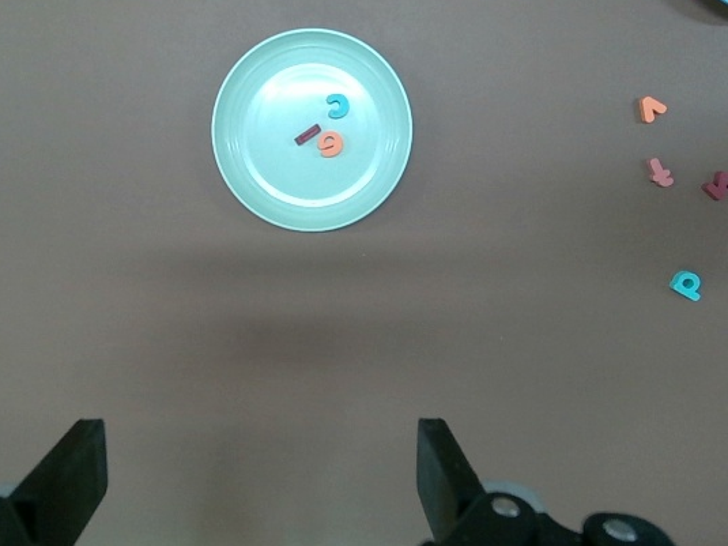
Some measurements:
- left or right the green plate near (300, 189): right
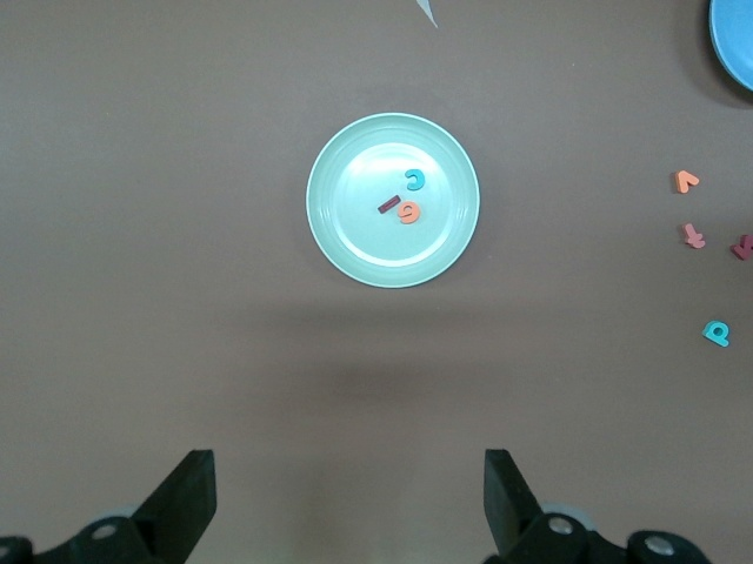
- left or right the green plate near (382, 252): right
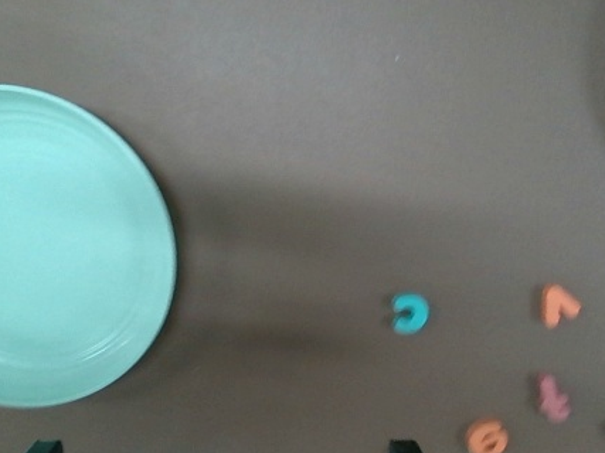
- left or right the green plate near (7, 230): left
